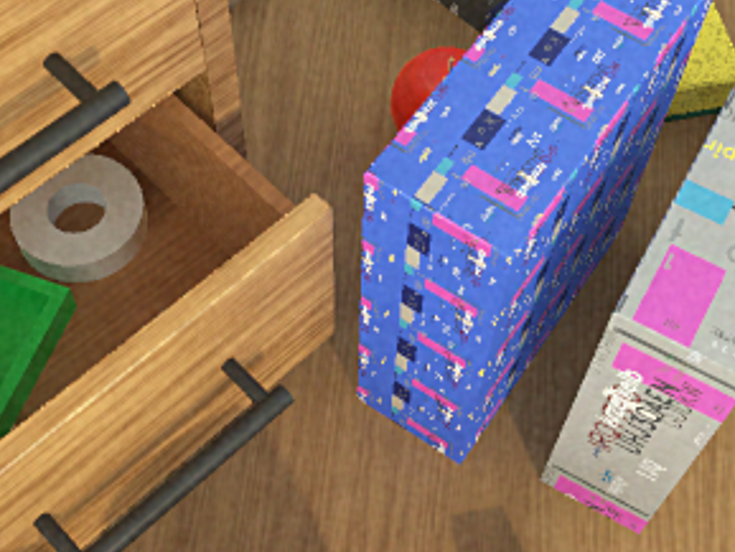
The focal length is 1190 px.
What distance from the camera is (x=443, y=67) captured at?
0.675 m

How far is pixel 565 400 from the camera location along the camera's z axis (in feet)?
2.114

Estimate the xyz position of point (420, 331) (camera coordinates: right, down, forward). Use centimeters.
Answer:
(2.4, 2.5, 52.9)

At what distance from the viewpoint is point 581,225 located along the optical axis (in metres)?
0.540

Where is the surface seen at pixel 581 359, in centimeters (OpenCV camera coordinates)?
(11.8, 4.6, 65.6)

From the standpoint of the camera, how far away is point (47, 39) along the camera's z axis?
17.72 inches

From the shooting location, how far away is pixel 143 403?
522 millimetres

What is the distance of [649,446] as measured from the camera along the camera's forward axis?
525 millimetres

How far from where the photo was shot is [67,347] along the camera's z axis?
63.2cm

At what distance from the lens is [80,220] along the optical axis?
0.670m

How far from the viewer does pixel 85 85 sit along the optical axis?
450 millimetres
